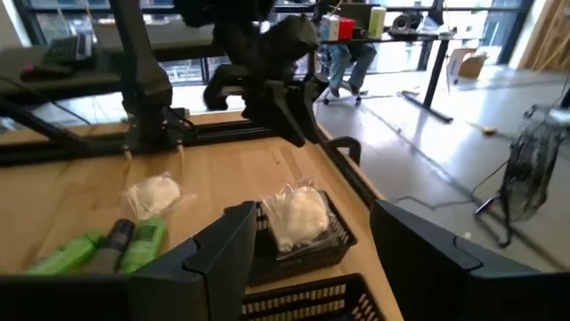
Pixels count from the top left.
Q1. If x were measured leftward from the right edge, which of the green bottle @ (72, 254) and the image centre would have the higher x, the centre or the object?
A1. the object

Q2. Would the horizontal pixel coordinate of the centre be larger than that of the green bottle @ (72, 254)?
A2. yes

